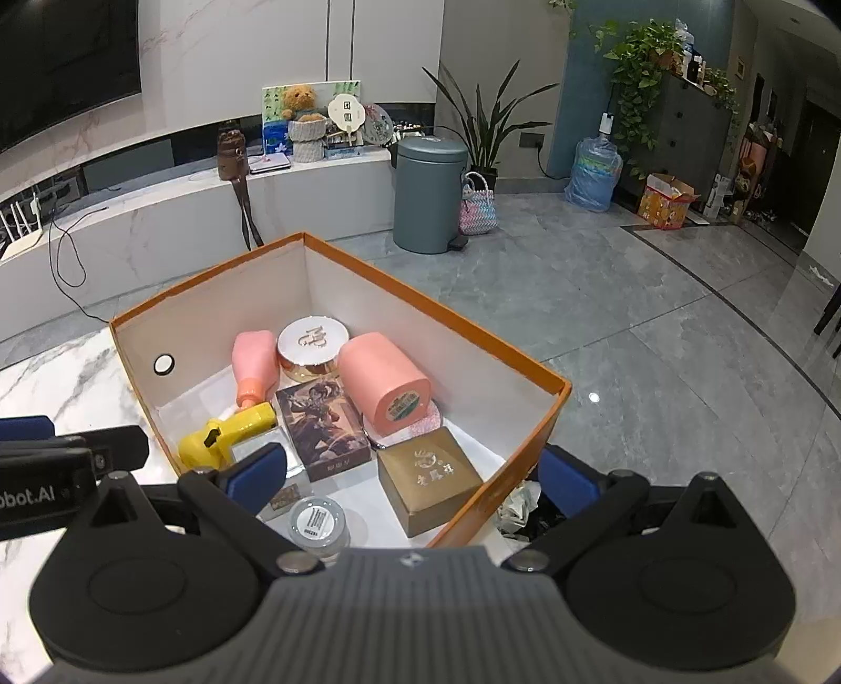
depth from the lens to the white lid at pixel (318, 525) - 0.24 m
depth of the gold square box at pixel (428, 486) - 0.25 m
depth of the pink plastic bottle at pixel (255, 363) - 0.33 m
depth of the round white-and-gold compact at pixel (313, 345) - 0.37 m
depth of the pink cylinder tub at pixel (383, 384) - 0.29 m
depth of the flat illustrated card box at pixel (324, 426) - 0.31 m
